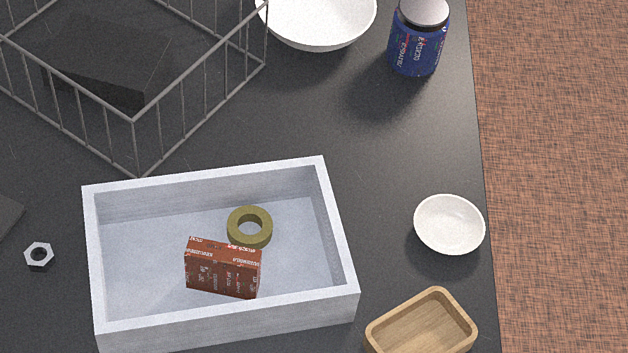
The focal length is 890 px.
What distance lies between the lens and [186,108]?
126.0 centimetres

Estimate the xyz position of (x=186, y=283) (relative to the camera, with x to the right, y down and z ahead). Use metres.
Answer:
(-0.155, 0.129, 1.082)

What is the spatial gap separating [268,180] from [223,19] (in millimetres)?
348

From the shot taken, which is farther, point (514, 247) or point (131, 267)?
point (514, 247)

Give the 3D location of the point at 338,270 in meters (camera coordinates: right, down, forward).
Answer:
(0.030, 0.113, 1.069)

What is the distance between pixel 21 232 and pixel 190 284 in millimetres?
230

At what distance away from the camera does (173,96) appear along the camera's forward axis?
1.272 m

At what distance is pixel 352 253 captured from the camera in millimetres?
1144

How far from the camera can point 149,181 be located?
1092mm

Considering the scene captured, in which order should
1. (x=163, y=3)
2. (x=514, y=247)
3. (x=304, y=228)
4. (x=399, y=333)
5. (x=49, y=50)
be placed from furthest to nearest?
(x=514, y=247), (x=163, y=3), (x=49, y=50), (x=304, y=228), (x=399, y=333)

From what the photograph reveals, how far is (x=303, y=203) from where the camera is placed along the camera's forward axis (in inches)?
46.42

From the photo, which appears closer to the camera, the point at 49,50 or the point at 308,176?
the point at 308,176

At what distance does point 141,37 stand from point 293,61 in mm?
225

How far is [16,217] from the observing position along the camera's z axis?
112.4 centimetres

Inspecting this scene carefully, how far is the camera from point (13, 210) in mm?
1130

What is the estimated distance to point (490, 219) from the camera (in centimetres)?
222.2

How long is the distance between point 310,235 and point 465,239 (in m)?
0.202
